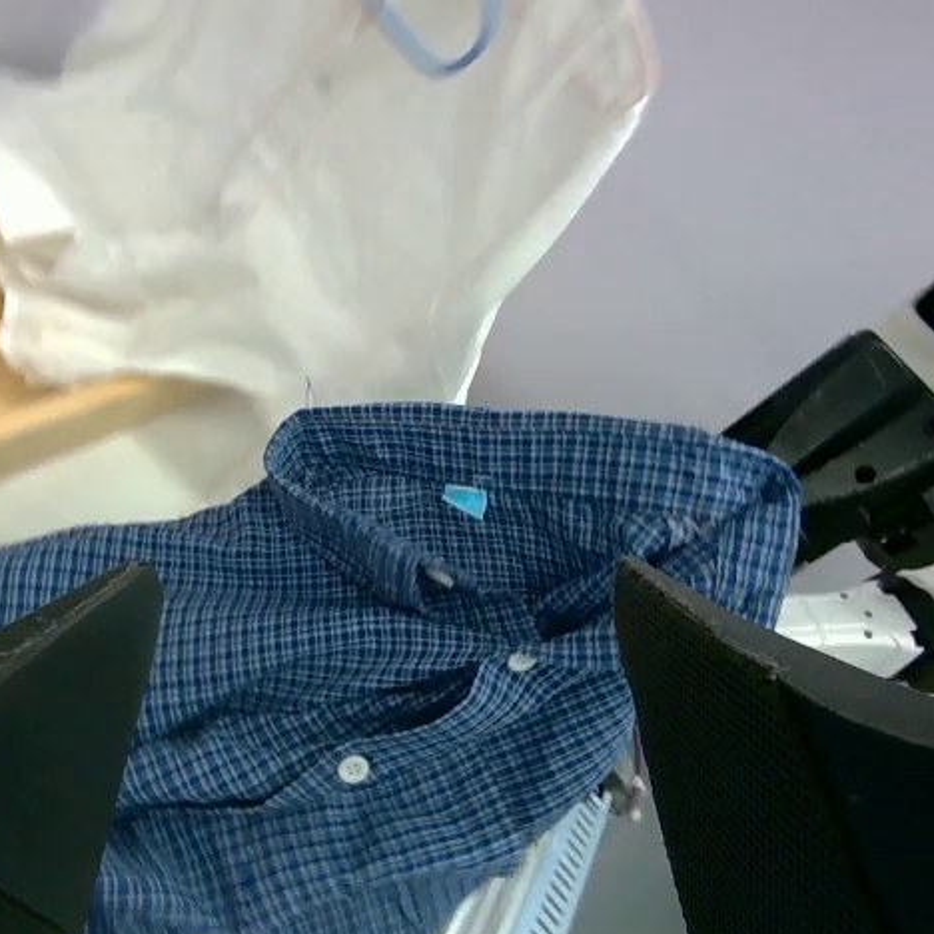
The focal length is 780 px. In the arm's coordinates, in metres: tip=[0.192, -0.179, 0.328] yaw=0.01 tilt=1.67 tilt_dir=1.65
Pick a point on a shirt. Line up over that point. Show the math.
Shirt: pixel (386, 697)
Going straight down, the gripper lands: below the picture
Gap right in the picture: about 0.096 m
Gap up in the picture: about 0.079 m
Picture right, in the arm's axes = (cos(yaw), sin(yaw)) = (cos(0.01), sin(0.01)) = (1.000, 0.010)
Picture up, in the arm's axes = (-sin(yaw), cos(yaw)) = (-0.010, 1.000)
Move = gap right * picture right + gap up * picture up = 0.096 * (1.000, 0.010) + 0.079 * (-0.010, 1.000) = (0.095, 0.080) m
Goal = tip + move = (0.192, -0.179) + (0.095, 0.080) = (0.287, -0.099) m
Length of the move = sqrt(0.095^2 + 0.080^2) = 0.124 m
Lined up to begin with (within 0.02 m)? 0.124 >= 0.02, so no
